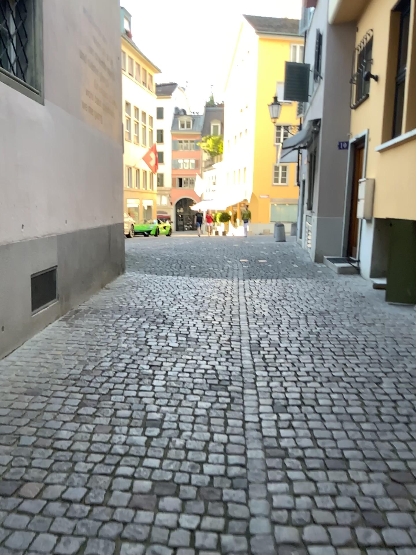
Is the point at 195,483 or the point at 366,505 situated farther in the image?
the point at 195,483

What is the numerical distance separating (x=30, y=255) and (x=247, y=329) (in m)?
2.23

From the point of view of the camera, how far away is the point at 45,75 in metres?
4.20

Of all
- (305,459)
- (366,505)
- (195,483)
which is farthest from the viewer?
(305,459)

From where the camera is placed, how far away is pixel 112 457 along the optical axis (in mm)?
2299

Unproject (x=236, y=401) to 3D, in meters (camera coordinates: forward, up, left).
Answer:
(3.05, -0.86, -0.19)

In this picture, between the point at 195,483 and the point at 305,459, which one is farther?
the point at 305,459

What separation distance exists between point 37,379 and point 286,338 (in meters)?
2.33

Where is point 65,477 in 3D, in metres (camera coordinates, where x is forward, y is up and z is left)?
(2.11, -0.94, 0.65)

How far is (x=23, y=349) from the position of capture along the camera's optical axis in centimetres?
389

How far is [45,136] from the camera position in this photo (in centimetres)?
421

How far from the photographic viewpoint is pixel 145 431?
8.48ft

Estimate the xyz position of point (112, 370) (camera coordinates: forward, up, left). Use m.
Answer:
(3.49, -0.75, 0.72)

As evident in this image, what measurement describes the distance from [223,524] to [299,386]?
1.59 metres

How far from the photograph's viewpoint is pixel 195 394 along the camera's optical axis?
10.3 feet

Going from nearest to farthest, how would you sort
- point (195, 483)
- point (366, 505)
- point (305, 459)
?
point (366, 505)
point (195, 483)
point (305, 459)

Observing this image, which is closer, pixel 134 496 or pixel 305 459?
pixel 134 496

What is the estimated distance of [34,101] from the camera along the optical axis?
154 inches

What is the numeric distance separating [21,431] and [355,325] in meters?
3.53

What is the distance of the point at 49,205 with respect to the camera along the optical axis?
4.40 metres

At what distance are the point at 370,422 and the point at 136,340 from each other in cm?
228

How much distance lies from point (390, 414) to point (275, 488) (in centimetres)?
109

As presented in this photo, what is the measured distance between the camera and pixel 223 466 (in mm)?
2285
